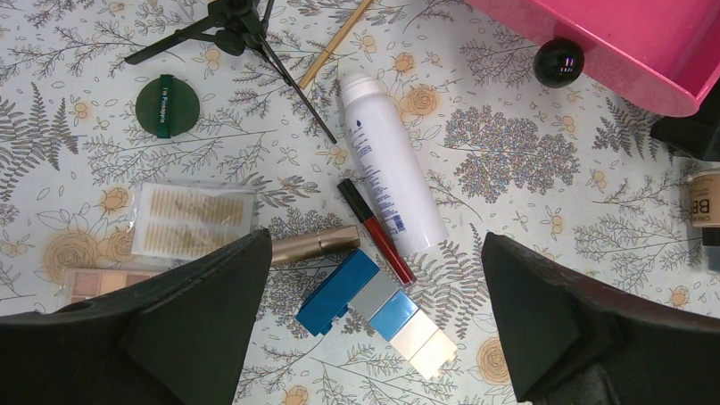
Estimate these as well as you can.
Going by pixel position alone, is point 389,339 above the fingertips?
Nope
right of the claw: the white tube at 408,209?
Yep
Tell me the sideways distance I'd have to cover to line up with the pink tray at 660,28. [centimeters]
19.2 cm right
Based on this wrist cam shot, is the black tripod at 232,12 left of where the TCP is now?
Yep
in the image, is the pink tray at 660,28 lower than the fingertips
Nope
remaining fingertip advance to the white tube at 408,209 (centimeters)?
Around 10.0 cm
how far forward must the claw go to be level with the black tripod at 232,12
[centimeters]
Around 18.9 cm
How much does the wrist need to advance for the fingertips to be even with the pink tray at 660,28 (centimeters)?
Around 17.0 cm
